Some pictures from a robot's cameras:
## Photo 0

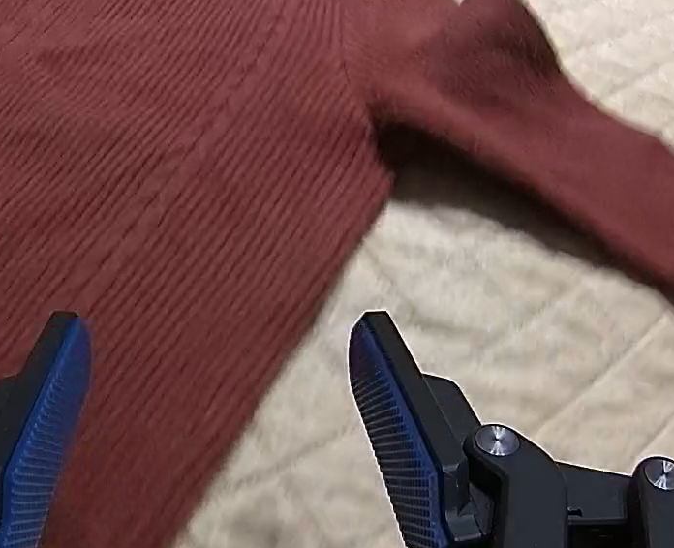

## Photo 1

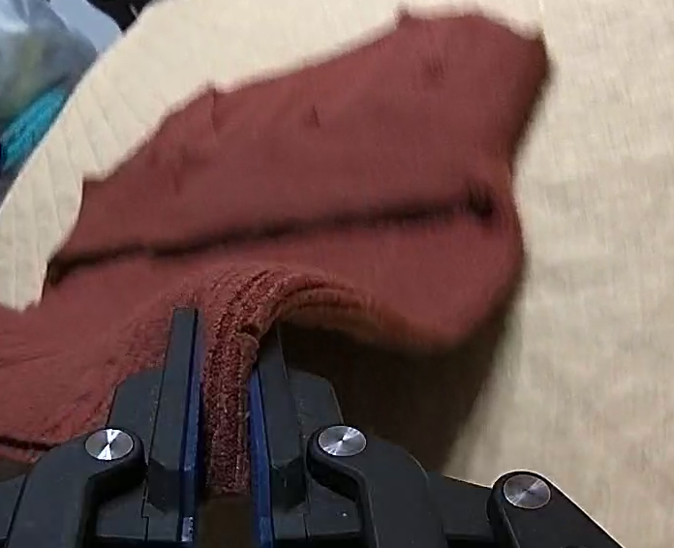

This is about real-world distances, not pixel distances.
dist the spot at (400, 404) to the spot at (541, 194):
108 mm.
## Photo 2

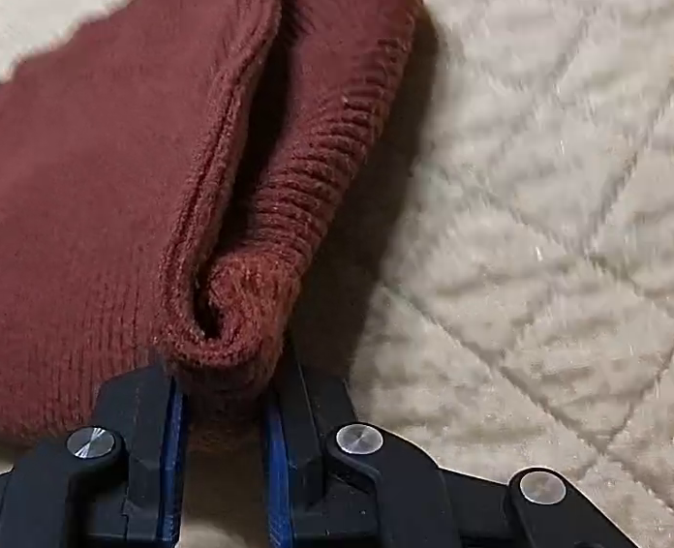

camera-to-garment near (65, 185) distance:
193 mm.
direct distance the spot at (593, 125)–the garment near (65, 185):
170 mm.
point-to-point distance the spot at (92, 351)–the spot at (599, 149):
139 mm.
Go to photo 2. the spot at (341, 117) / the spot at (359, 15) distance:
34 mm.
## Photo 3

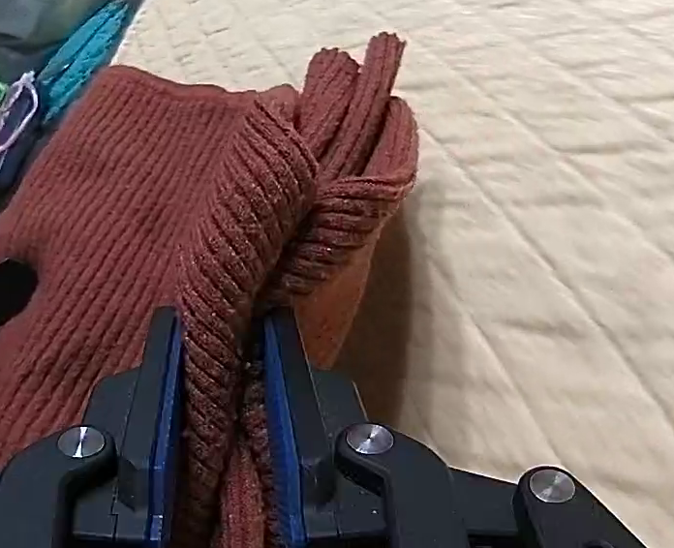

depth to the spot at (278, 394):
100 mm.
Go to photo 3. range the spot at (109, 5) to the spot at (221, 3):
333 mm.
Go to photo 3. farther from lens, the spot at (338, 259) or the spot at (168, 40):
The spot at (168, 40).
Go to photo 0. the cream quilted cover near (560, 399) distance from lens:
181 mm.
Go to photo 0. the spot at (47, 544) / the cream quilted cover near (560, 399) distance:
155 mm.
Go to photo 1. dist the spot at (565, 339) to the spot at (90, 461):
176 mm.
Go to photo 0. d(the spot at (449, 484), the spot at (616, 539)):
30 mm.
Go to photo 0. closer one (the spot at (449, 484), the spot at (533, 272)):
The spot at (449, 484).
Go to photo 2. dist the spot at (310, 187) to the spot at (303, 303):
38 mm.
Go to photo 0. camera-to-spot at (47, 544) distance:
132 mm.
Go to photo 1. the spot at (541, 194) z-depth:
252 mm.
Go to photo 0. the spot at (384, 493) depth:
160 mm.
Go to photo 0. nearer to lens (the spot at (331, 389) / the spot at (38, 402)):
The spot at (38, 402).
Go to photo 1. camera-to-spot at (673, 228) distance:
205 mm.
